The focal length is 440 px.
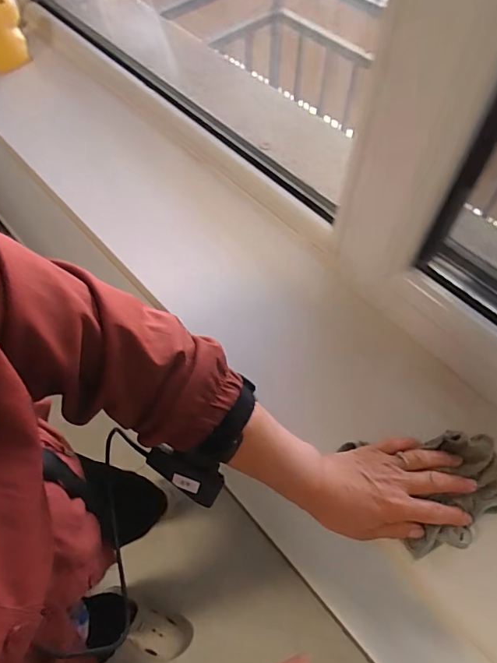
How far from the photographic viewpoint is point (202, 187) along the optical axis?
641 mm

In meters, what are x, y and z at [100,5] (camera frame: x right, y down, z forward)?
(-0.238, -0.514, 0.750)

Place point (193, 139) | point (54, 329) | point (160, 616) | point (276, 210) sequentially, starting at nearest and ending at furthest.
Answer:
1. point (54, 329)
2. point (276, 210)
3. point (193, 139)
4. point (160, 616)

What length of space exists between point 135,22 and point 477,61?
59.8cm

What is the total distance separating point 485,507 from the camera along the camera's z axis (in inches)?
15.37

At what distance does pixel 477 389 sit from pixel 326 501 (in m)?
0.203

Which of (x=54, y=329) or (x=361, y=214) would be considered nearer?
(x=54, y=329)

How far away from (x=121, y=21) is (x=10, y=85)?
0.243 metres

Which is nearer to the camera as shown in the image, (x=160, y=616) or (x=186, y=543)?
(x=160, y=616)

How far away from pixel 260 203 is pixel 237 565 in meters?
0.911

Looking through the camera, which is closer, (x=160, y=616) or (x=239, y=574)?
(x=160, y=616)

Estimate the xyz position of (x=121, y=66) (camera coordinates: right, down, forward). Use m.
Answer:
(-0.195, -0.399, 0.711)

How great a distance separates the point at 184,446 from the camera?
334mm

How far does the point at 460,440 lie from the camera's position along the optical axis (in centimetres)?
40.0

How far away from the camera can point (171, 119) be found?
0.657 m

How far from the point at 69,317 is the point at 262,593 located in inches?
40.97

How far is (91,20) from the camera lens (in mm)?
790

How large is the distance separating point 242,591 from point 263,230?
0.903 m

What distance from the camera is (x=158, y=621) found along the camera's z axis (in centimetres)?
96.2

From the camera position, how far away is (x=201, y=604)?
1.027 m

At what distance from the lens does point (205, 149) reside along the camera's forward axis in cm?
62.2

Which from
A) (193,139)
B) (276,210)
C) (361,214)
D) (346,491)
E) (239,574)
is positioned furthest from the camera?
(239,574)

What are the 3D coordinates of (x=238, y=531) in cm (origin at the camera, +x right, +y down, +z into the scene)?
(-2.6, 52.7, 111.6)
